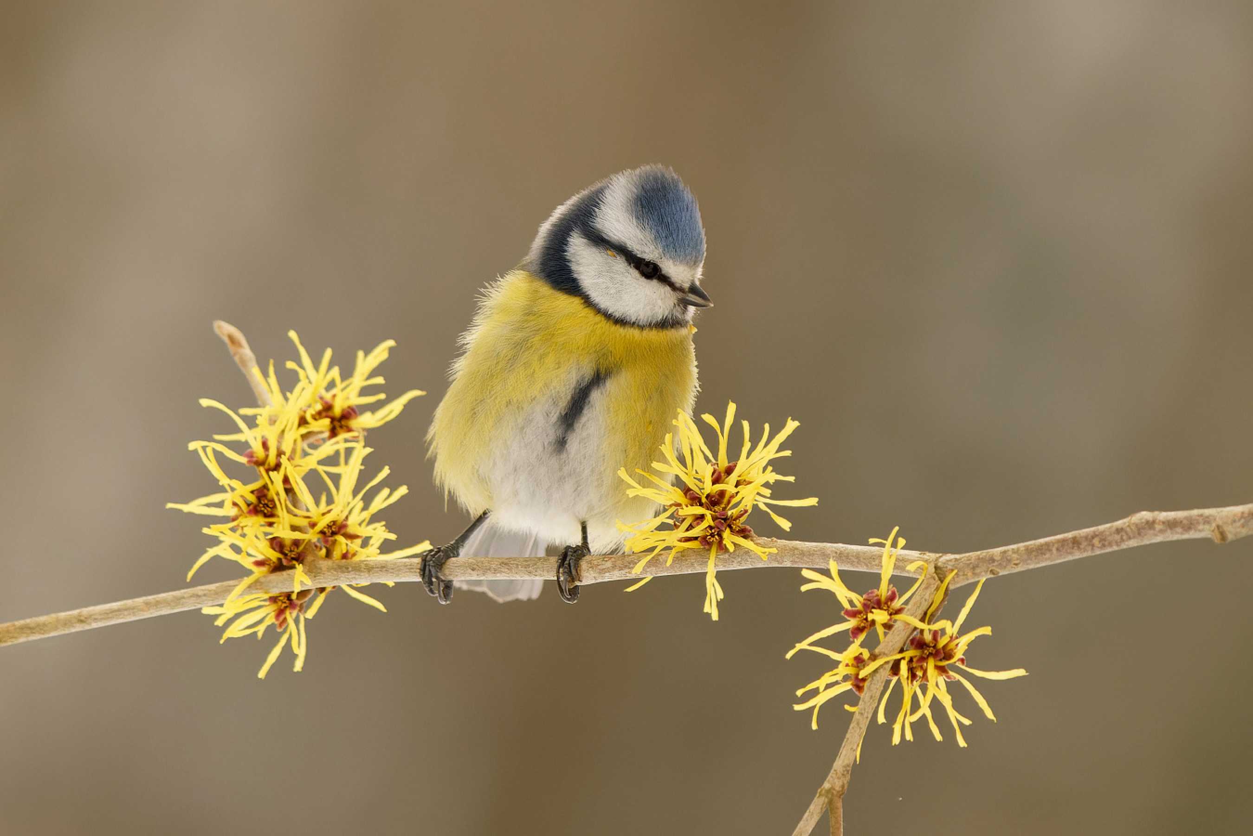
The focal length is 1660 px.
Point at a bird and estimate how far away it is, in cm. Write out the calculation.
Position in the image: (573, 380)
Edges: (482, 591), (663, 166)
Size in pixels = √((663 - 482)² + (591 - 166)²) = 462 px
Real size ≈ 9.0 cm
Distance = focal length · real size / size in pixels = 1660 · 9.0 / 462 = 32.3 cm
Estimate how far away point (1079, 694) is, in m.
0.409
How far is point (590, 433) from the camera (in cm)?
31.8
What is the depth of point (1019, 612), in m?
0.418
